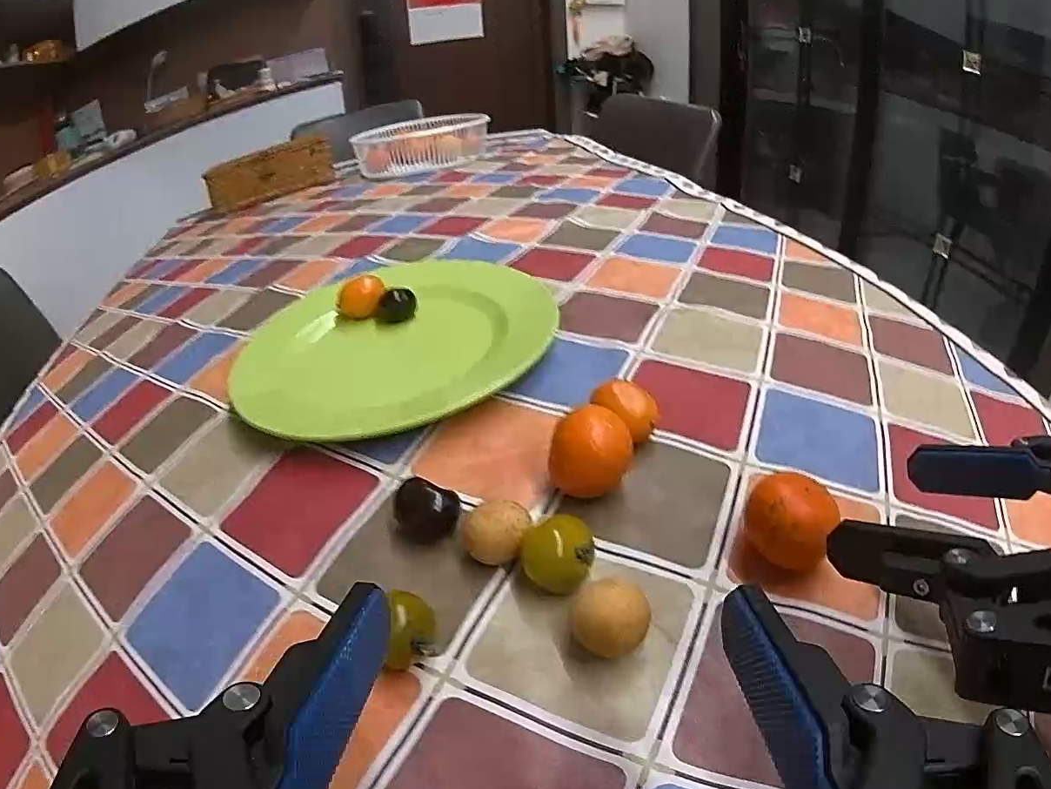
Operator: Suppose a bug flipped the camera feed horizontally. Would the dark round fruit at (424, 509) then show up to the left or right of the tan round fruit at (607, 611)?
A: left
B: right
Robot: B
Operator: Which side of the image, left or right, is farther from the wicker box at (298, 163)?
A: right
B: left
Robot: A
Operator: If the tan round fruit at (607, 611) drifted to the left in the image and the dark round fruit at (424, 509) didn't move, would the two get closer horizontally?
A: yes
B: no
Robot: A
